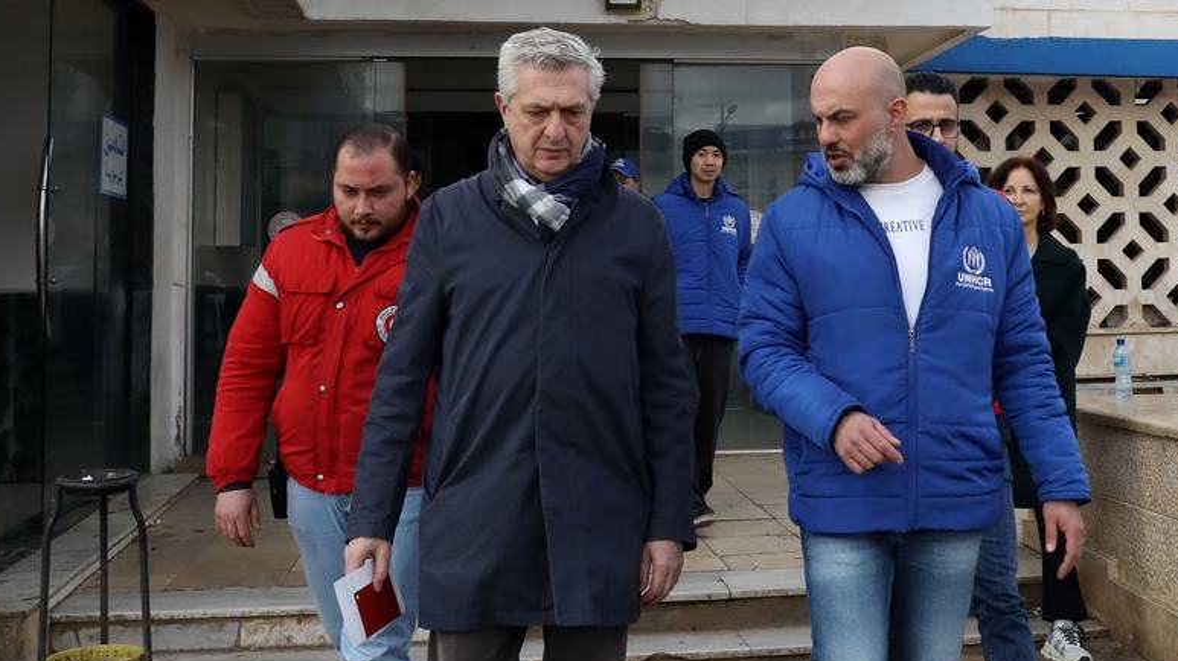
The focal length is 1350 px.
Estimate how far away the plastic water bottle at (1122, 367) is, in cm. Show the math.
Endpoints: (1120, 336), (1124, 404)
Physical size ~ 26.9 cm
Apparent size = sqrt((1124 - 1120)**2 + (404 - 336)**2) = 68 px
Distance = focal length * physical size / apparent size = 1350 * 26.9 / 68 = 534.0 cm
